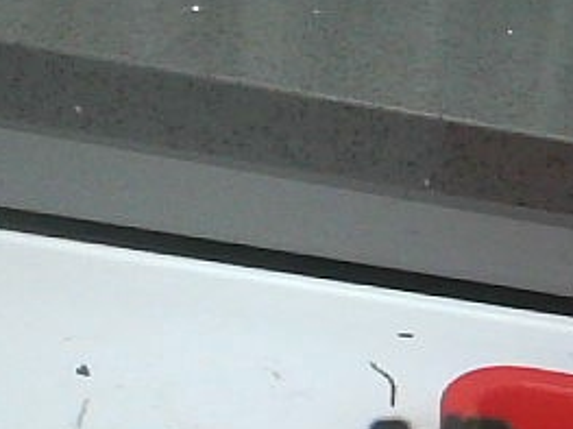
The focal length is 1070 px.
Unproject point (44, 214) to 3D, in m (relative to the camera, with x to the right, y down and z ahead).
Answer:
(-0.121, 0.000, 0.569)

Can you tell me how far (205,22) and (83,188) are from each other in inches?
4.56

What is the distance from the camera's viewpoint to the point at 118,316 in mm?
493

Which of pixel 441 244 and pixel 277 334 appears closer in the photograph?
pixel 277 334

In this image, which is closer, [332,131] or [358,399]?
[358,399]

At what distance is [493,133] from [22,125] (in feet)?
0.743

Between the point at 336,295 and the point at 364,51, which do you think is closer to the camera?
the point at 336,295

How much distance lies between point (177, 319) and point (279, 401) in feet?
0.248

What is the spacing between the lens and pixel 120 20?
1.905 ft

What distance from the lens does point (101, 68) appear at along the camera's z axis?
1.714ft

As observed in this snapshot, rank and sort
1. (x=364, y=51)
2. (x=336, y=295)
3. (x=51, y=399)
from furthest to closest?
(x=364, y=51), (x=336, y=295), (x=51, y=399)

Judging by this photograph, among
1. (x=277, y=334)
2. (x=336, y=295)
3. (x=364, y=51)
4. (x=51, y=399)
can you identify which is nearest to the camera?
(x=51, y=399)

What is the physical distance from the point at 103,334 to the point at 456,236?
0.181 metres

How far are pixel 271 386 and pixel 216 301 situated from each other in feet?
0.240

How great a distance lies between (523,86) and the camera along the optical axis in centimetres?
57.7

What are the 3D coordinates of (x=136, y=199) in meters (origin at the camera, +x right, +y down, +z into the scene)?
(-0.074, -0.007, 0.556)

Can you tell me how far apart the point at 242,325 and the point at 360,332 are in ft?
0.180

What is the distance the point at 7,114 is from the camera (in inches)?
21.28

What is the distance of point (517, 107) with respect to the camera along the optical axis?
21.14 inches

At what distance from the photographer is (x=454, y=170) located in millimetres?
519

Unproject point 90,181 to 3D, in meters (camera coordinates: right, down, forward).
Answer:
(-0.096, -0.016, 0.555)

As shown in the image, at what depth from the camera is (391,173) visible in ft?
1.721

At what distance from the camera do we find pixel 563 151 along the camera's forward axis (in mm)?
506
